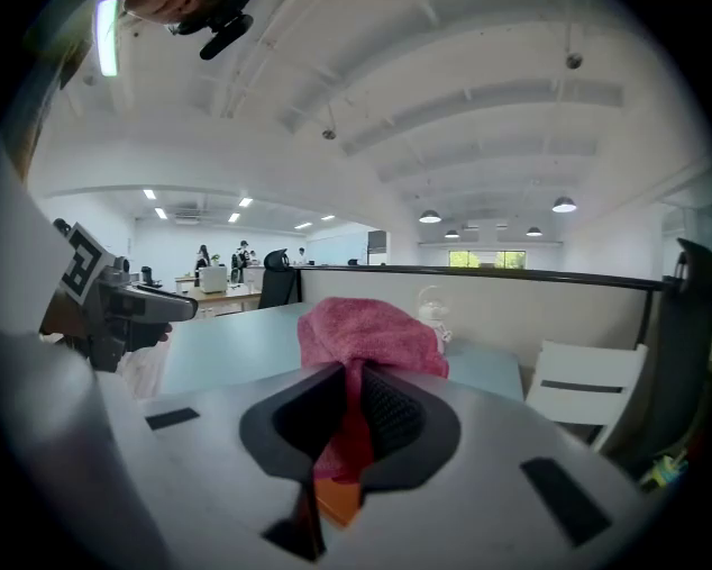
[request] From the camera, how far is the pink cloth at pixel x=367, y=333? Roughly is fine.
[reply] roughly 11 centimetres
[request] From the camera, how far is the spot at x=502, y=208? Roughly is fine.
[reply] roughly 400 centimetres
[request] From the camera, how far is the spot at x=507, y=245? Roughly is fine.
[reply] roughly 426 centimetres
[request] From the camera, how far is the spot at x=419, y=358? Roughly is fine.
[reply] roughly 10 centimetres
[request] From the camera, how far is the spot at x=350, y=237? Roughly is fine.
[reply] roughly 570 centimetres
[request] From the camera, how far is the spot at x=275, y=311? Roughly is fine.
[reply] roughly 94 centimetres
